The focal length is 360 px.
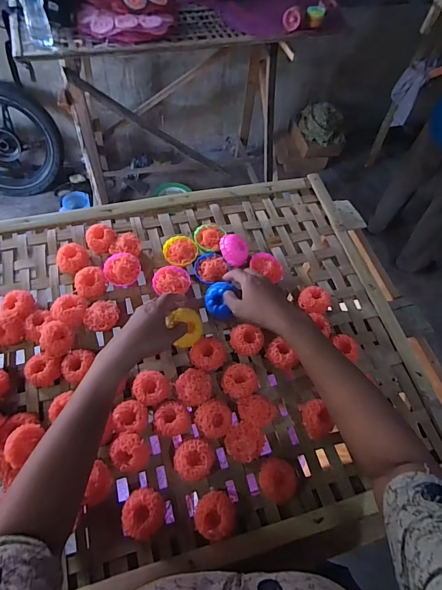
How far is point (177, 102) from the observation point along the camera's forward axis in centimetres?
203.4

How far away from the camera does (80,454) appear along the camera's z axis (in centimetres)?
40.1

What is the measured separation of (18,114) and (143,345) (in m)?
1.890

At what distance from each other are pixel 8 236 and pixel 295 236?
1.778 ft

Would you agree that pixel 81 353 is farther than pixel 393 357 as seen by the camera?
No

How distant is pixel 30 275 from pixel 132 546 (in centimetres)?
45.4

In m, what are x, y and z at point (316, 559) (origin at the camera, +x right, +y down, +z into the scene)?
(0.127, 0.352, 0.479)

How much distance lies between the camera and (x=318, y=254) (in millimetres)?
691

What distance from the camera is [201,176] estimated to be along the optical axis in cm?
220.5

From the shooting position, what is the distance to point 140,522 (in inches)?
17.58

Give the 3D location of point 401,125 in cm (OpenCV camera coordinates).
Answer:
(102.0, -95.4, 203.0)

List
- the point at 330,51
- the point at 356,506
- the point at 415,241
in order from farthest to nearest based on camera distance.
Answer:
the point at 330,51
the point at 415,241
the point at 356,506

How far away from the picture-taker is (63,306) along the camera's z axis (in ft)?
1.854

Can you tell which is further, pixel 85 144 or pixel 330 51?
pixel 330 51

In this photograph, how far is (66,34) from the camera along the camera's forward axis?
118.0 centimetres

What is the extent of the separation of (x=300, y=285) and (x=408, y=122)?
1.897m

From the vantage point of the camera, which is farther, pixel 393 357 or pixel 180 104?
pixel 180 104

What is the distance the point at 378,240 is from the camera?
2004mm

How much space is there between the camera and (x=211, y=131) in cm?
221.5

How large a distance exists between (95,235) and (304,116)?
6.372 feet

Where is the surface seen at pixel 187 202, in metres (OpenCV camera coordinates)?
(-0.067, -0.186, 0.726)

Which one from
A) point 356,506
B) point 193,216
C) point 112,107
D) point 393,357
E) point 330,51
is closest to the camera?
point 356,506

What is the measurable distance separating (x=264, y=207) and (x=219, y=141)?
5.656 feet
